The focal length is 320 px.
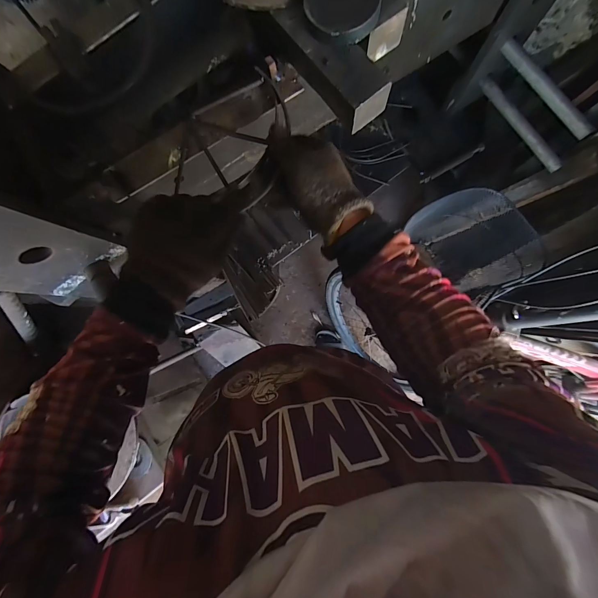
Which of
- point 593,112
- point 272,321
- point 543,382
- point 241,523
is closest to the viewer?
point 241,523

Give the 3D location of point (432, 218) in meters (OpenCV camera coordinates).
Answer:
(0.467, -0.287, 1.117)

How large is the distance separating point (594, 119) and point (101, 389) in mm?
1055

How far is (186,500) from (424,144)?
1.036 m

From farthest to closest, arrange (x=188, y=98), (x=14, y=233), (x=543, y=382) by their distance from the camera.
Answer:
(x=188, y=98), (x=14, y=233), (x=543, y=382)

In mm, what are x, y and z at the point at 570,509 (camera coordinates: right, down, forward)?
(96, 74, 120)

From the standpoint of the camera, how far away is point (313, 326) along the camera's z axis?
1310mm

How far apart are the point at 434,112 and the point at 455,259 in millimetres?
467

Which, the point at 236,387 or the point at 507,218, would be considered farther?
the point at 507,218

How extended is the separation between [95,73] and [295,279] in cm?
96.4

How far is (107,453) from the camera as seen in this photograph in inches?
11.70

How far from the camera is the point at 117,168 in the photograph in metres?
0.391

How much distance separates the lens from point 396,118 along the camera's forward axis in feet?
3.088

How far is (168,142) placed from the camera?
1.303 ft

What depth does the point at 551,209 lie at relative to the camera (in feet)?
2.939

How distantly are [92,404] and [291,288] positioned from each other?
1061mm

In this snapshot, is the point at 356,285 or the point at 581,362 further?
the point at 581,362

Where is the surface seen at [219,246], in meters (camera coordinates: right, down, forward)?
(-0.088, -0.059, 0.347)

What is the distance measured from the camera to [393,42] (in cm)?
36.5

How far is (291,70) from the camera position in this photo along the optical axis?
37.5cm

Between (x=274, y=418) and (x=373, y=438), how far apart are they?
8.7cm

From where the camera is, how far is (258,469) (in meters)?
0.237

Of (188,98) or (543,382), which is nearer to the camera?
(543,382)
